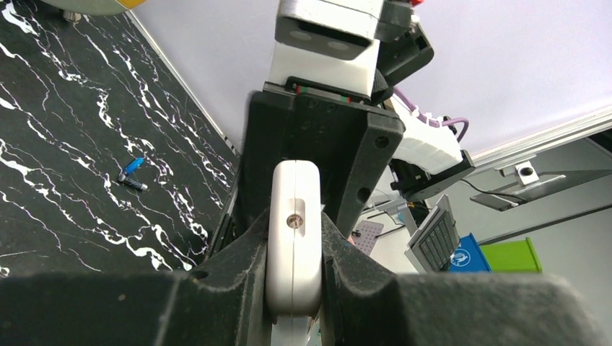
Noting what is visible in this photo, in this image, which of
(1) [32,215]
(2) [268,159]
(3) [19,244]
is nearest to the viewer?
(2) [268,159]

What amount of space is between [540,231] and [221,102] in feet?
9.951

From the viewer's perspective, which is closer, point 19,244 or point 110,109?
point 19,244

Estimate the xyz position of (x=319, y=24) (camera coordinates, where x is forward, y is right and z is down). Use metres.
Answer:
(0.127, 0.008, -0.062)

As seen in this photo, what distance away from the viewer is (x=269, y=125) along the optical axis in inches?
6.23

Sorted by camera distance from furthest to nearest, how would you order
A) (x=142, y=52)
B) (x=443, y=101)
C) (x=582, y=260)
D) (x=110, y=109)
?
1. (x=582, y=260)
2. (x=443, y=101)
3. (x=142, y=52)
4. (x=110, y=109)

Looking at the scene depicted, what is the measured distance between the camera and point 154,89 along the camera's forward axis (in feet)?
1.942

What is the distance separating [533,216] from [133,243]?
329.4 centimetres

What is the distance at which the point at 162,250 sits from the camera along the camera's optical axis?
1.522ft

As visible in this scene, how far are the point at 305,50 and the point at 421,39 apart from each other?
0.346 ft

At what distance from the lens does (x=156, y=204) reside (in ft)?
1.604

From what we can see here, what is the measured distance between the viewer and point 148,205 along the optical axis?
0.473m

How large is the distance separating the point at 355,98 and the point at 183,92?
0.594 metres

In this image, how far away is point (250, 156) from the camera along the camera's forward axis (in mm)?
166

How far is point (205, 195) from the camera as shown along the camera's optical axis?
61.0 centimetres

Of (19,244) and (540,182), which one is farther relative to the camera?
(540,182)

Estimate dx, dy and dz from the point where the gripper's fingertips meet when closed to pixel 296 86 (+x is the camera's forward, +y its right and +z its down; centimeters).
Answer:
(2.1, 0.0, -6.7)

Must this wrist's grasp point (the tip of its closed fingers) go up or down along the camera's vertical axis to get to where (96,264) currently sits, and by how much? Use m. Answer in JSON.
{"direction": "down", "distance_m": 0.087}

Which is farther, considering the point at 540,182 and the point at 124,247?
the point at 540,182

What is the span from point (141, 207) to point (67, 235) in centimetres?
11.6

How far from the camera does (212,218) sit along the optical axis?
0.600 meters

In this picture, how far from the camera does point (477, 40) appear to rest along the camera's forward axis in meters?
0.658

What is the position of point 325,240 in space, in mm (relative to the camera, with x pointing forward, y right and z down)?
(102, 8, 21)

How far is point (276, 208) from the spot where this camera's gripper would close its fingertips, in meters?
0.045

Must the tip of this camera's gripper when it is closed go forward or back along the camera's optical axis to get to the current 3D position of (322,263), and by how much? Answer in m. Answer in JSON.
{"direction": "back", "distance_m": 0.052}

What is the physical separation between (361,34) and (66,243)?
383mm

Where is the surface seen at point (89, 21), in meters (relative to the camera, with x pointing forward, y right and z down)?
(0.503, -0.345, -0.253)
